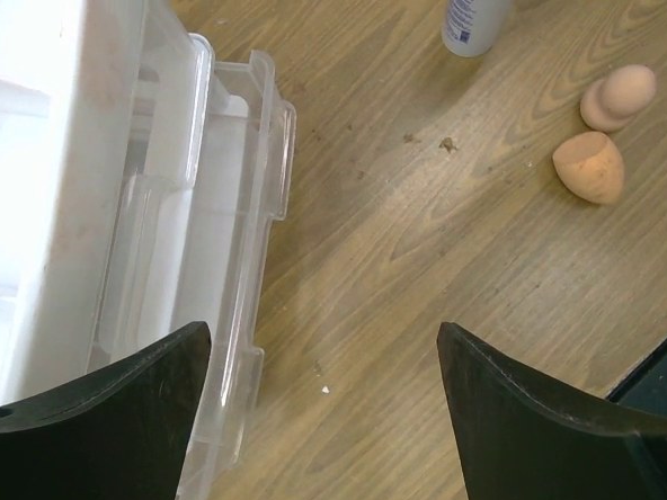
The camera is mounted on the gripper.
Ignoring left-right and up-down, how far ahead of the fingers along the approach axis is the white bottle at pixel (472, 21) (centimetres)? 24.9 centimetres
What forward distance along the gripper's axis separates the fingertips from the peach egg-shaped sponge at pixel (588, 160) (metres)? 0.170 metres
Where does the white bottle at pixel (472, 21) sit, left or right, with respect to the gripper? right
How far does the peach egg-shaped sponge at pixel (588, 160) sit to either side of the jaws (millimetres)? right by 174 millimetres
